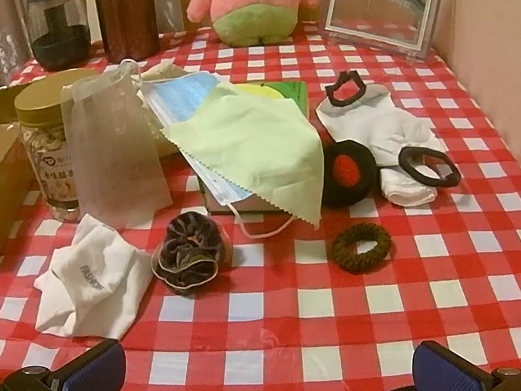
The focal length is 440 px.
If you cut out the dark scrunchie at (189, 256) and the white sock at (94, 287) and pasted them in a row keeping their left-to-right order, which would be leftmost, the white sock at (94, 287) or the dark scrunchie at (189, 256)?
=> the white sock
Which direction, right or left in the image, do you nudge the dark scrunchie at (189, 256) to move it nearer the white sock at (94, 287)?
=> left
